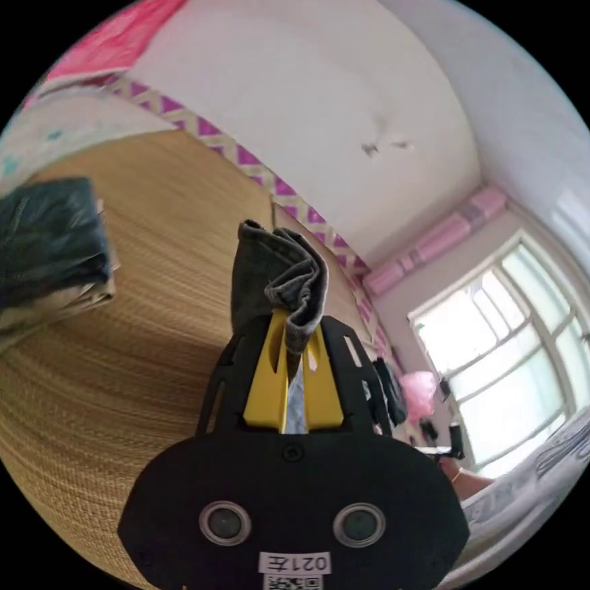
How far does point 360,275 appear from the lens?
2.857 m

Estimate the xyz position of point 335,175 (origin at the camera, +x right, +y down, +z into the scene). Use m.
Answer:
(0.419, -1.264, 1.761)

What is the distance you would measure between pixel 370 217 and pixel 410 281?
1.032 meters

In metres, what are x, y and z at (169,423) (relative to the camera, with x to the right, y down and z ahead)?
(-0.247, 0.244, 0.269)

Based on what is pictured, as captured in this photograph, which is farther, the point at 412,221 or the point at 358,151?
the point at 412,221

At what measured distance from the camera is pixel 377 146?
1.537 metres

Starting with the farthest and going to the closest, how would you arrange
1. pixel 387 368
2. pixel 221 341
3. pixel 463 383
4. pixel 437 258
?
1. pixel 437 258
2. pixel 463 383
3. pixel 387 368
4. pixel 221 341

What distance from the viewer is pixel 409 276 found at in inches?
94.27

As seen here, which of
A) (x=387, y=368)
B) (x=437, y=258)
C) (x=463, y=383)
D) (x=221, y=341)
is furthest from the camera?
(x=437, y=258)

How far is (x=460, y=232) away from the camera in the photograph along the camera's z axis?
6.088ft

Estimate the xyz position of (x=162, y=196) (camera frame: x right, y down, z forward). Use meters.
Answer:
(-0.547, -0.410, 0.618)

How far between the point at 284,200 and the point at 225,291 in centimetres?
160.9

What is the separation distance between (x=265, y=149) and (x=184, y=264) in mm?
1588

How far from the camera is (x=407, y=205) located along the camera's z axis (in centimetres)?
208.3

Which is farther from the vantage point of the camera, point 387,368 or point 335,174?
point 335,174

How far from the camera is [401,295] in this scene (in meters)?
2.378

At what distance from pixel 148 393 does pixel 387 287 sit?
2.814 m

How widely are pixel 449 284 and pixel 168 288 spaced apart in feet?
8.996

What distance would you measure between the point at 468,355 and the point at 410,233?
1.843 m

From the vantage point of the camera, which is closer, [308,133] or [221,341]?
[221,341]

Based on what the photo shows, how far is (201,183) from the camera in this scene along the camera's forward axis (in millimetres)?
905

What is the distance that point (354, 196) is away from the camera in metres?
1.971

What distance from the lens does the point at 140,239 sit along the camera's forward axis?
0.450 meters
